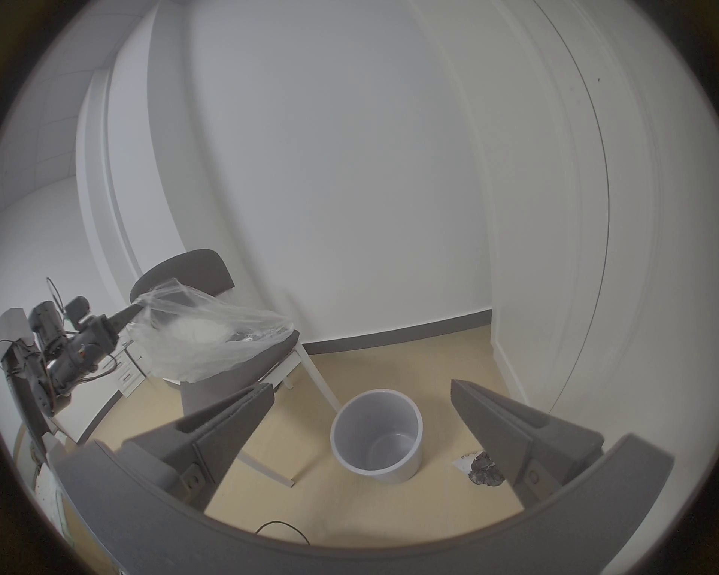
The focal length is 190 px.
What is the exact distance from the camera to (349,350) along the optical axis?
1.05 m

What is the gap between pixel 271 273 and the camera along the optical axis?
922 mm

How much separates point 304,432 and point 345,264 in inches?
28.94

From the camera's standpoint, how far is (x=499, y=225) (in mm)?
408

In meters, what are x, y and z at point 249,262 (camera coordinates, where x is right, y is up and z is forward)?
(-0.574, 0.130, 0.916)

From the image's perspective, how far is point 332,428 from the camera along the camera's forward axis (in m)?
0.42

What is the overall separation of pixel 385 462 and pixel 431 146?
108.3 cm

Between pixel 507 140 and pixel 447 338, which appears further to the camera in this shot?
pixel 447 338

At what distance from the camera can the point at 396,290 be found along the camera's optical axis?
85.7 cm

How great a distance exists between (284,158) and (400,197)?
0.51 m

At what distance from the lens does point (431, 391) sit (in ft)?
2.21

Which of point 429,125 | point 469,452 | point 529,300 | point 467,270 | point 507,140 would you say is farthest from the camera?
point 467,270

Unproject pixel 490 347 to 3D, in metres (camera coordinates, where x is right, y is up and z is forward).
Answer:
(0.576, -0.263, 0.738)

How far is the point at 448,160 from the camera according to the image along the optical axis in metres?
0.59

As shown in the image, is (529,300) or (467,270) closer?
(529,300)

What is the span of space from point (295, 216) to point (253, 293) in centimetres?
47.8

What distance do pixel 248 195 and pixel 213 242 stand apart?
0.27 m

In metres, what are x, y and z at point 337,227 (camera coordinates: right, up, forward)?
(-0.094, 0.250, 0.775)

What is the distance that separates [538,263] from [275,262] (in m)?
0.97

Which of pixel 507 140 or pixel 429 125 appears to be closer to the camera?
pixel 507 140

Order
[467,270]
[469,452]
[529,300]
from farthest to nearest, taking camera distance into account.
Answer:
[467,270]
[469,452]
[529,300]

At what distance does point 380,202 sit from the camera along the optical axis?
2.311 ft

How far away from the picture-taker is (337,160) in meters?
0.66
